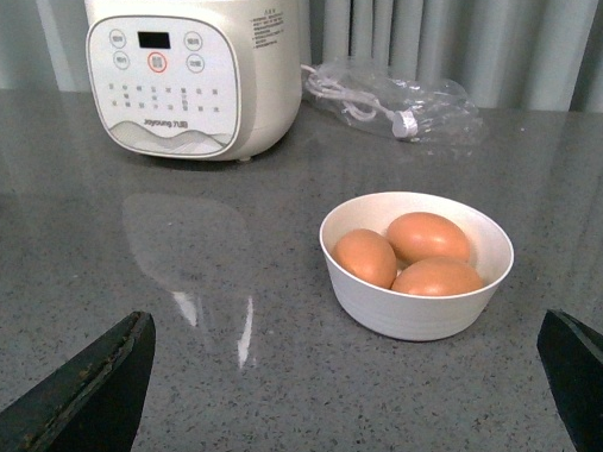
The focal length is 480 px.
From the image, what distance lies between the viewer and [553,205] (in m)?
0.433

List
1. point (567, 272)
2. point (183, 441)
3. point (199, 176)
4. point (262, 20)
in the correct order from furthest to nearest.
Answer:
point (199, 176), point (262, 20), point (567, 272), point (183, 441)

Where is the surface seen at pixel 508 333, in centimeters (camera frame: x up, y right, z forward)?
(-6.6, 12.7, 29.0)

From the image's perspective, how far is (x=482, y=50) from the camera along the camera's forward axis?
0.652 metres

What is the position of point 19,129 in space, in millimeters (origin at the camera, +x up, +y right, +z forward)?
(128, -372, 616)

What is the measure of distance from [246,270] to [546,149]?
1.323 feet

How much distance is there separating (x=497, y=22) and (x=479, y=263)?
17.75 inches

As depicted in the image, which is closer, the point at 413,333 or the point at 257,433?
the point at 257,433

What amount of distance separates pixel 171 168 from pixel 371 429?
353 mm

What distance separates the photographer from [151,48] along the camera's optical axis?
415mm

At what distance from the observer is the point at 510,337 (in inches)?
11.36

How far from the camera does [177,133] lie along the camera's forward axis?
1.487ft

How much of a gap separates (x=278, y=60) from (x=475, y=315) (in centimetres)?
30.7

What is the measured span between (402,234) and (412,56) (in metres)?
0.418

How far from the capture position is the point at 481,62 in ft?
2.170

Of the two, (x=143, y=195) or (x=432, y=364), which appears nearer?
(x=432, y=364)

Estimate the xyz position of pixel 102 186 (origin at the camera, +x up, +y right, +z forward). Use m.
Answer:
(0.039, -0.196, 0.464)

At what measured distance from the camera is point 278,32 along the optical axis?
44.7 cm

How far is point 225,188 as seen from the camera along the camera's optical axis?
1.508 feet

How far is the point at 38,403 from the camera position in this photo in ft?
0.235

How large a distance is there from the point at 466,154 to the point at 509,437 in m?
0.366

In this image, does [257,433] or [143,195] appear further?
[143,195]

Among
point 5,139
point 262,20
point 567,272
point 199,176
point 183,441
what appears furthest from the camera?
point 5,139
